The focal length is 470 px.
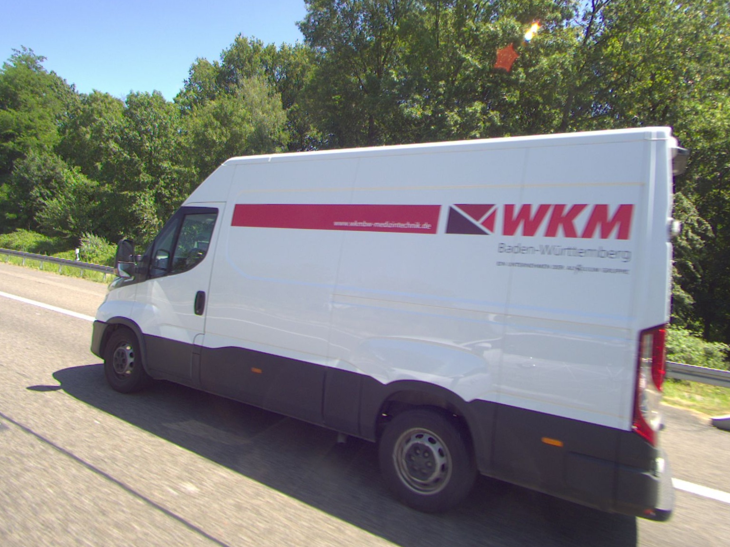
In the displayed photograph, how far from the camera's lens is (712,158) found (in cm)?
267

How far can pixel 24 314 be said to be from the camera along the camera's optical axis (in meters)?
9.42

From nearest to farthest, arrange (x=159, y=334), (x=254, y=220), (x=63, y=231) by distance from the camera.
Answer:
(x=254, y=220) → (x=159, y=334) → (x=63, y=231)

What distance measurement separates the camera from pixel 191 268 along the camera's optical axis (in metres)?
4.40

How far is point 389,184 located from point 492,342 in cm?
141

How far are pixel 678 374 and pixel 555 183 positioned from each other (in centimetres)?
129

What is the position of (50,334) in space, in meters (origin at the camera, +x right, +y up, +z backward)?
(-5.16, -0.96, -7.72)

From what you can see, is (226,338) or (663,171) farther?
(226,338)

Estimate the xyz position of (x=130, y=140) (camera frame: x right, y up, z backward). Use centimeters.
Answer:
(-2217, 1219, -4486)

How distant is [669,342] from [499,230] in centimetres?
116

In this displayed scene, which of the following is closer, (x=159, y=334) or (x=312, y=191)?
(x=312, y=191)

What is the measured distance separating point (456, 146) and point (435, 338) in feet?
4.49

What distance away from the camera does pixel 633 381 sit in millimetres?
2600

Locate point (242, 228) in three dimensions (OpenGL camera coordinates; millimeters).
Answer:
(-1121, 401, -4335)

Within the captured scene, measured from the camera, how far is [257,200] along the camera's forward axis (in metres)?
4.35

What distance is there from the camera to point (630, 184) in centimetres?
282

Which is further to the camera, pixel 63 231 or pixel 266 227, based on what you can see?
pixel 63 231

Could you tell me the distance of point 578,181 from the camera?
2975 millimetres

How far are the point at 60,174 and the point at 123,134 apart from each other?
54.3 ft

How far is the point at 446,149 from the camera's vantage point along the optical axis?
350 cm

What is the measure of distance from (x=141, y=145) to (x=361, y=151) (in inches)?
1853

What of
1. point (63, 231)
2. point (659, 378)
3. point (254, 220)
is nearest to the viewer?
point (659, 378)

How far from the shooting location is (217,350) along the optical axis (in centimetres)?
428
